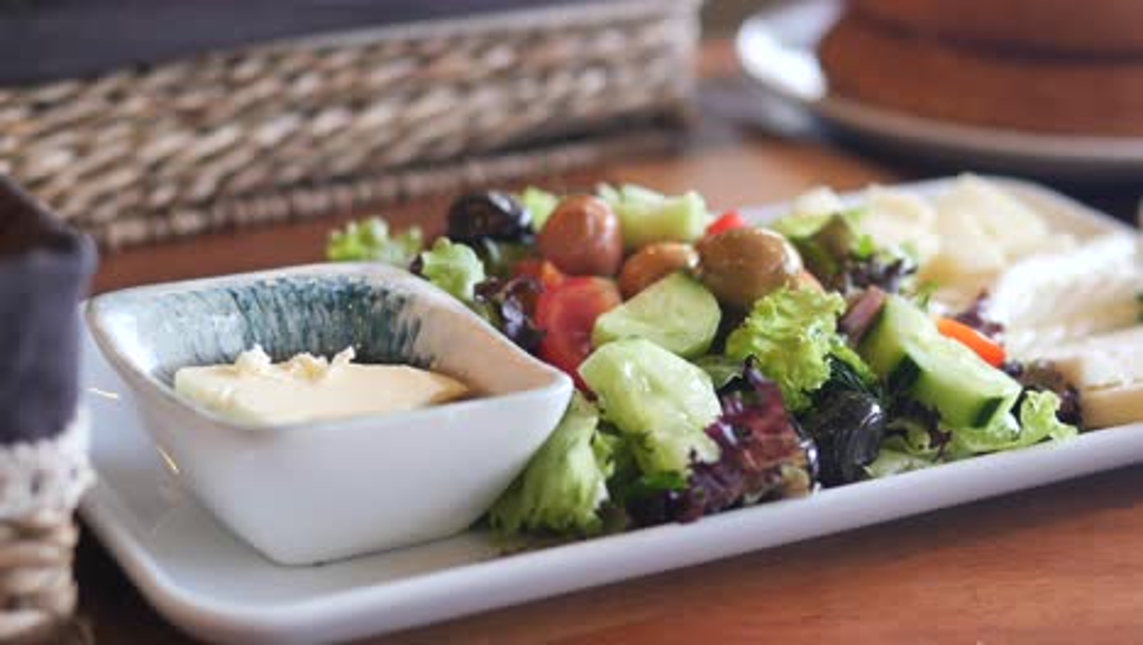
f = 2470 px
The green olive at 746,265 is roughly 1.8 cm across.
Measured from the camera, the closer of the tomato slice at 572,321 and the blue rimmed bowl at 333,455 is the blue rimmed bowl.
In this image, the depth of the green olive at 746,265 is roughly 56.1 cm.
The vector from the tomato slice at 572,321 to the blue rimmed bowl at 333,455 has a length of 10.4 cm.
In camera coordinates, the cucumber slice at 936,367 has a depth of 54.6 cm.
